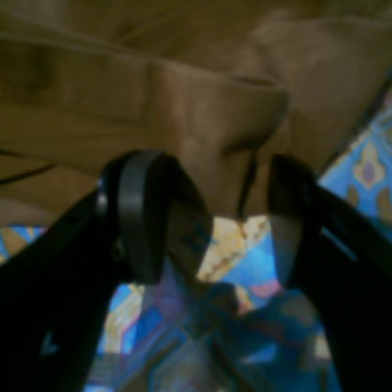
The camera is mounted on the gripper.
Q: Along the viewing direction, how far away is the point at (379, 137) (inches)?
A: 4.3 in
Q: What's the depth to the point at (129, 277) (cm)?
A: 9.4 cm
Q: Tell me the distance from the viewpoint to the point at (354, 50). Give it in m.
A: 0.099 m
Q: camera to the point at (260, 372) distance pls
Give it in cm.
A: 11.5 cm
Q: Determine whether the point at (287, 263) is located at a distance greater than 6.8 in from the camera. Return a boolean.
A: False
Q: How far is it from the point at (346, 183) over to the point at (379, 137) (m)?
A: 0.020 m
